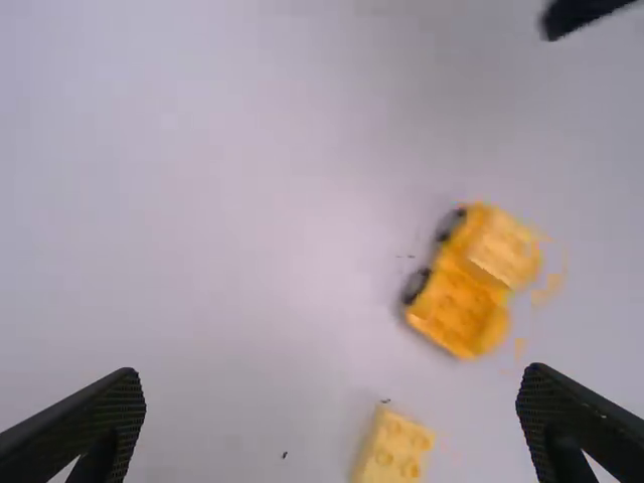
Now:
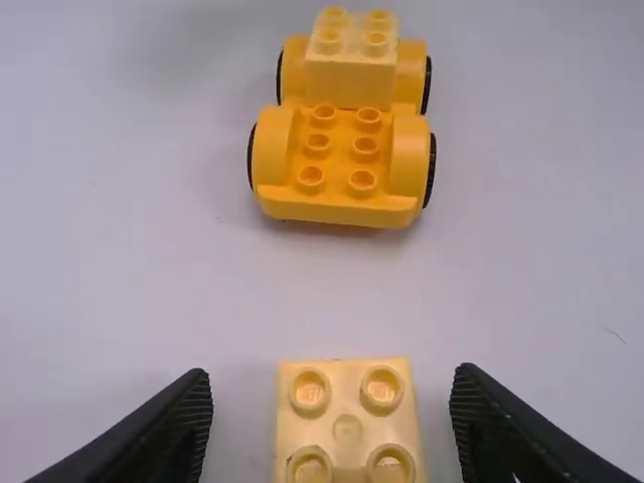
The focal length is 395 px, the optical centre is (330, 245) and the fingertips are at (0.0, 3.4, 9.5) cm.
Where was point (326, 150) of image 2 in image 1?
[451, 309]
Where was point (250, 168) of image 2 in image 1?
[410, 298]
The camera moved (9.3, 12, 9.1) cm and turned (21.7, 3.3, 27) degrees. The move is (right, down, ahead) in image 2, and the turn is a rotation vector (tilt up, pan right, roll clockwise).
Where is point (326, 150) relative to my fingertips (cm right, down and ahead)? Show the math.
Match in image 1: (451, 309)
Lens distortion: small
Without the rotation = (451, 309) rotated by (-21.7, -3.3, -27) degrees = (493, 404)
Shift in y = 404 − 150 = 254 px
Pixels from centre = 404 − 245 = 159 px
Depth = (focal length × move down − pixels from centre × move ahead) ÷ shift = (395 × 12 − 159 × 9.1) ÷ 254 = (4740 − 1446.9) ÷ 254 = 3293.1 ÷ 254 = 13.0 cm
Right of the camera = (x − centre x) × depth ÷ focal length = (326 − 330) × 13.0 ÷ 395 = -0.1 cm
Down from the camera = (y − centre y) × depth ÷ focal length = (150 − 245) × 13.0 ÷ 395 = -3.1 cm
Offset = (right, down, depth) − fingertips = (-0.1, -3.1, 13.0) − (0.0, 3.4, 9.5) = (-0.1, -6.5, 3.5) cm
Between the fingers? no
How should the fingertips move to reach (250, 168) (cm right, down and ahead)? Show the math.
Match in image 1: (410, 298)
Lens distortion: small
Without the rotation = (410, 298) rotated by (-21.7, -3.3, -27) degrees = (449, 415)
Shift in y = 415 − 168 = 247 px
Pixels from centre = 415 − 245 = 170 px
Depth = (focal length × move down − pixels from centre × move ahead) ÷ shift = (395 × 12 − 170 × 9.1) ÷ 247 = (4740 − 1547) ÷ 247 = 3193 ÷ 247 = 12.9 cm
Right of the camera = (x − centre x) × depth ÷ focal length = (250 − 330) × 12.9 ÷ 395 = -2.6 cm
Down from the camera = (y − centre y) × depth ÷ focal length = (168 − 245) × 12.9 ÷ 395 = -2.5 cm
Offset = (right, down, depth) − fingertips = (-2.6, -2.5, 12.9) − (0.0, 3.4, 9.5) = (-2.6, -5.9, 3.4) cm
Between the fingers? no
